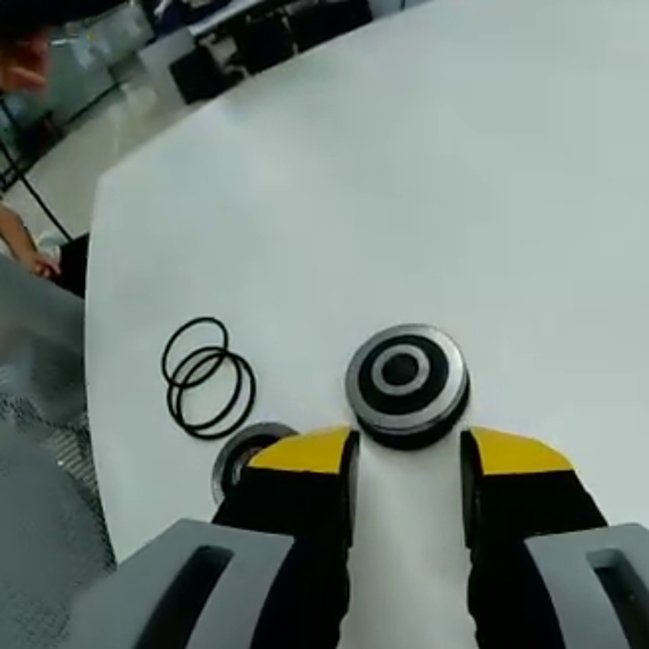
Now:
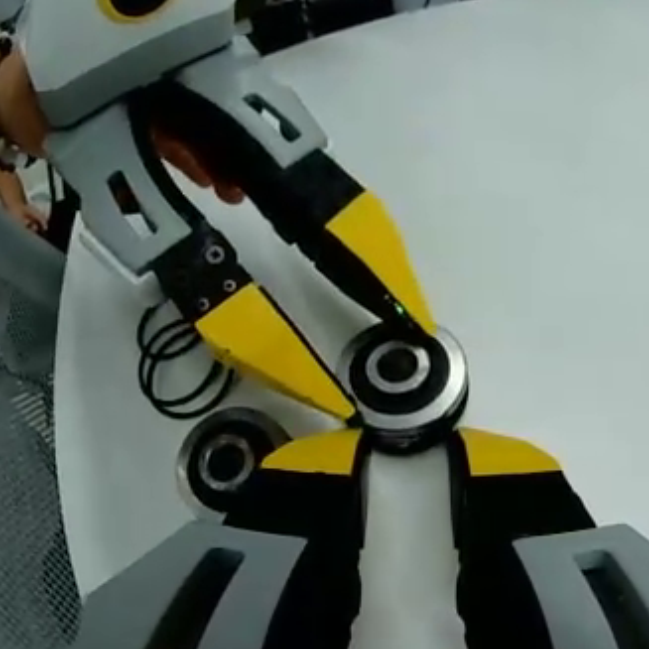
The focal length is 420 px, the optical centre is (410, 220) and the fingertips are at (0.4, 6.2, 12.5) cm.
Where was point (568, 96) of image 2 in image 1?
[548, 84]
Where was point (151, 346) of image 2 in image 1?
[176, 376]
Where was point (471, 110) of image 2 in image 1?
[453, 110]
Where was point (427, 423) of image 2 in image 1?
[429, 420]
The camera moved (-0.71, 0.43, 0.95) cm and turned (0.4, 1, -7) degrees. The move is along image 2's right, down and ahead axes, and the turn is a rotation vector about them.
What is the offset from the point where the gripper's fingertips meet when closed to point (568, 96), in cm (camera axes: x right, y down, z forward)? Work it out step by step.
In image 1: (548, 84)
Lens distortion: too large to triangulate
Depth by eye ≈ 30.3 cm
Right of the camera ≈ 12.4 cm
Down from the camera ≈ -9.8 cm
From the fingertips = (right, down, depth) - fingertips = (12.4, -9.8, 30.3) - (0.4, 6.2, 12.5) = (12.0, -16.0, 17.8) cm
Between the fingers? no
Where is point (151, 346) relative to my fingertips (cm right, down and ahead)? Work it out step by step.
In image 1: (176, 376)
Lens distortion: too large to triangulate
Depth by eye ≈ 16.2 cm
Right of the camera ≈ -12.0 cm
Down from the camera ≈ 5.8 cm
From the fingertips = (right, down, depth) - fingertips = (-12.0, 5.8, 16.2) - (0.4, 6.2, 12.5) = (-12.4, -0.4, 3.7) cm
Between the fingers? no
